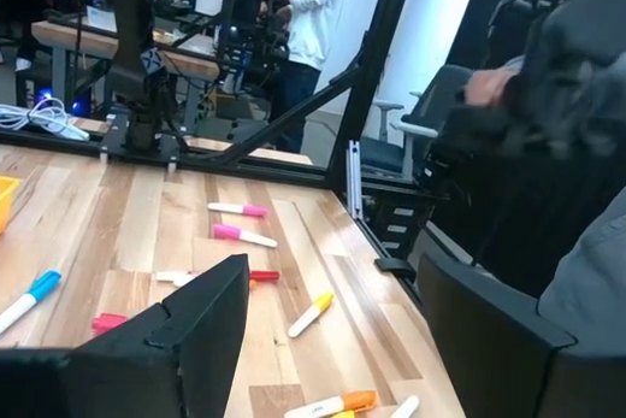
**Robot, how far are your fingertips from the blue-capped marker at (43, 284)? Answer in inches. No need to be exact. Reply in plain English.**
Distance from the fingertips to the blue-capped marker at (43, 284): 14 in.

